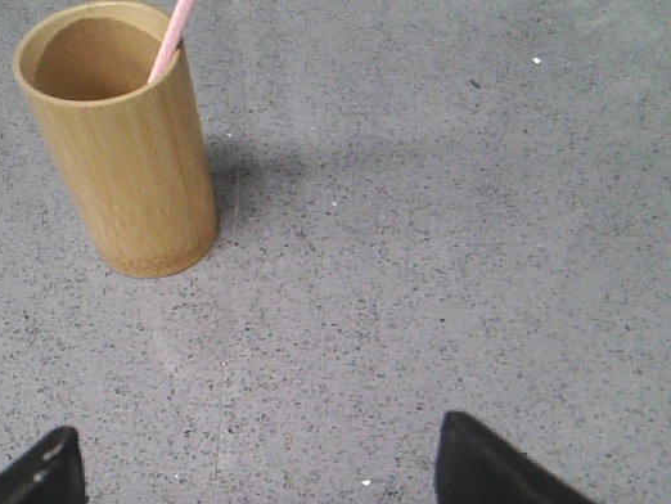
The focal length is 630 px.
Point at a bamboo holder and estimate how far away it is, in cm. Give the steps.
Location: (121, 148)
Endpoints: (60, 169), (196, 105)
Size in the image = √((196 − 60)² + (169 − 105)²) = 150 px
Physical size ≈ 7.4 cm
Distance = focal length × physical size / size in the image = 630 × 7.4 / 150 = 31.1 cm
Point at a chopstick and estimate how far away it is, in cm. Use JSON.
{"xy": [171, 37], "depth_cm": 28.4}
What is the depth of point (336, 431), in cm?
31.8
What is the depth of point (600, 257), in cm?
36.7
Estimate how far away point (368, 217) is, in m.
0.40
